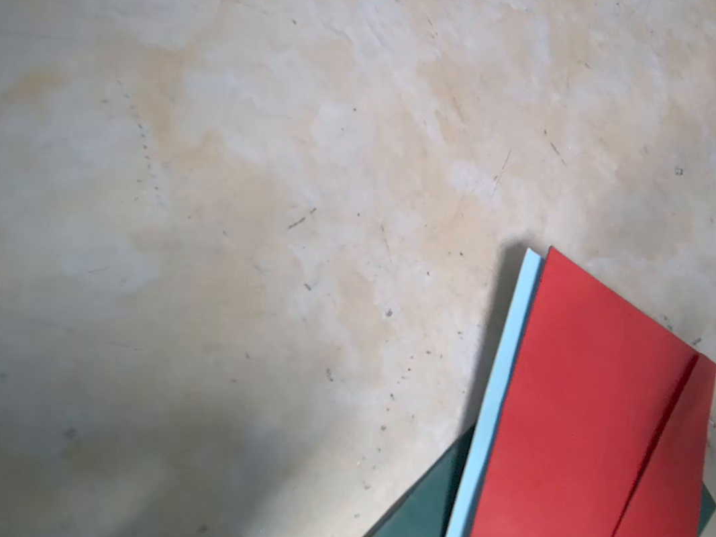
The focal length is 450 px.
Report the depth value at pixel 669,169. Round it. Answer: 9 in
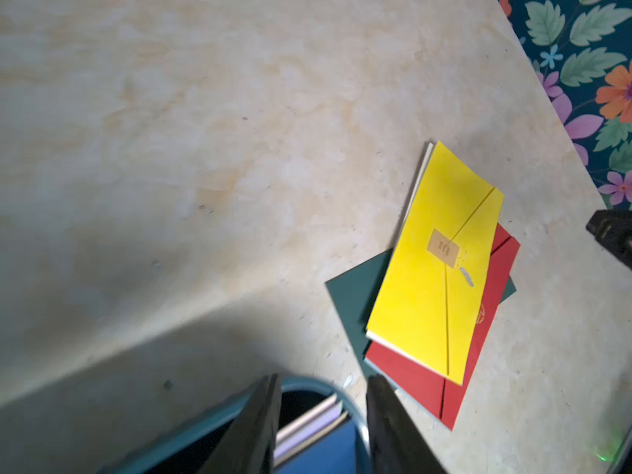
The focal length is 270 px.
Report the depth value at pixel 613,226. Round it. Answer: 7 in
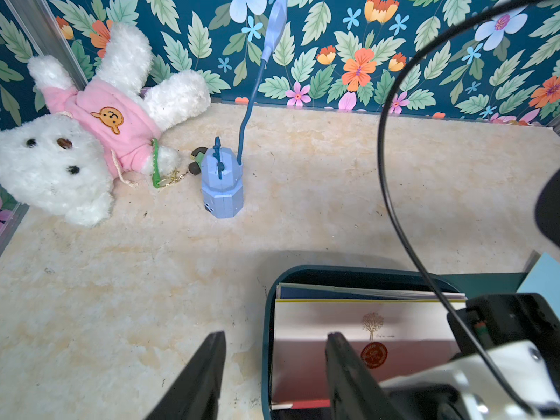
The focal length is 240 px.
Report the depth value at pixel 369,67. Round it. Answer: 20 in
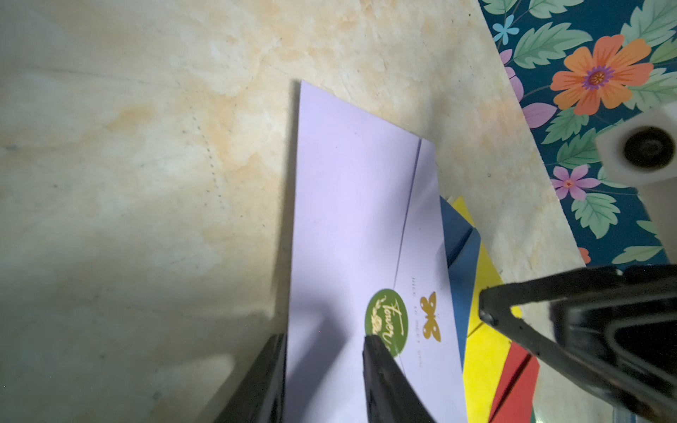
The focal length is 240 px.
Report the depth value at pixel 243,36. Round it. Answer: 4 in
